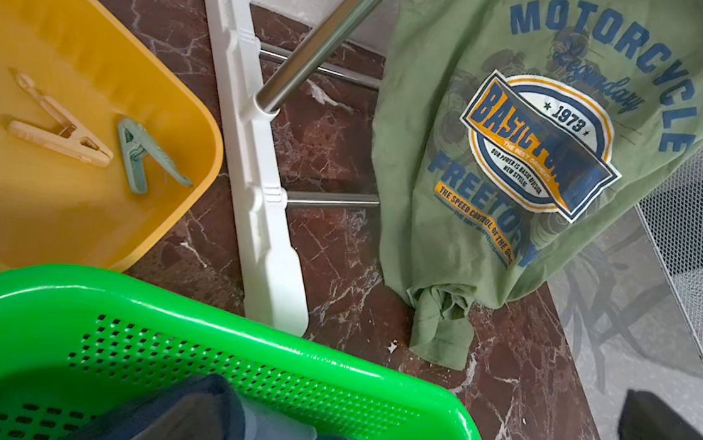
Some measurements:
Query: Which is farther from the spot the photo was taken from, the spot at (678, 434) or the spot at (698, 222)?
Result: the spot at (698, 222)
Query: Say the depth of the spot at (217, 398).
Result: 26.8 centimeters
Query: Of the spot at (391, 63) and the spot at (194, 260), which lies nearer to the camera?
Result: the spot at (194, 260)
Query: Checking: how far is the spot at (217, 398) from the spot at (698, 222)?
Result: 62.0 centimeters
